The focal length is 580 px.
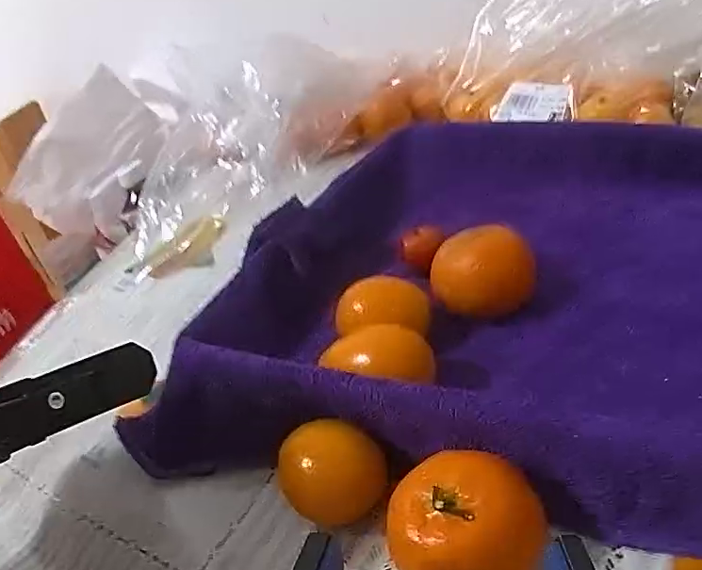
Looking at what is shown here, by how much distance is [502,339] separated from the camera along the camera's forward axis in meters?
0.216

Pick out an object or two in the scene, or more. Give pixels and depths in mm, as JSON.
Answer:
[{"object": "purple towel", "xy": [667, 289], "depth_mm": 211}]

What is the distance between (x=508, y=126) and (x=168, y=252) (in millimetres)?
230

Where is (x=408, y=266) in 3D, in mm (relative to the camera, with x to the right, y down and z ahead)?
(26, -9, 270)

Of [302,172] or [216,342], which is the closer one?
[216,342]

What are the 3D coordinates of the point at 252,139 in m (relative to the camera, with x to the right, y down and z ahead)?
(-0.072, -0.105, 0.405)

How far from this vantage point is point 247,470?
210mm

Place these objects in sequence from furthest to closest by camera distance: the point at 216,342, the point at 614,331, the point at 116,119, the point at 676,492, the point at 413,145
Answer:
1. the point at 116,119
2. the point at 413,145
3. the point at 216,342
4. the point at 614,331
5. the point at 676,492

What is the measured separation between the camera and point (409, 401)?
0.161m

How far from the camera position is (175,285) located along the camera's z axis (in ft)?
1.192

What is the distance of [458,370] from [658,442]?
3.78 inches

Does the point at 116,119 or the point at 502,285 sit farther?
the point at 116,119

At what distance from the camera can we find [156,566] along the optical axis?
7.25 inches

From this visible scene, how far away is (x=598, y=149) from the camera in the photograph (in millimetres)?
286

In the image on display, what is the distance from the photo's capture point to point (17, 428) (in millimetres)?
149

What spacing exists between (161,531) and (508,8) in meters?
0.401

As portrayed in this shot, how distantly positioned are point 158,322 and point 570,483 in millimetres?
260

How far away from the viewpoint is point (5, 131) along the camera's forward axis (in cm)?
79.7
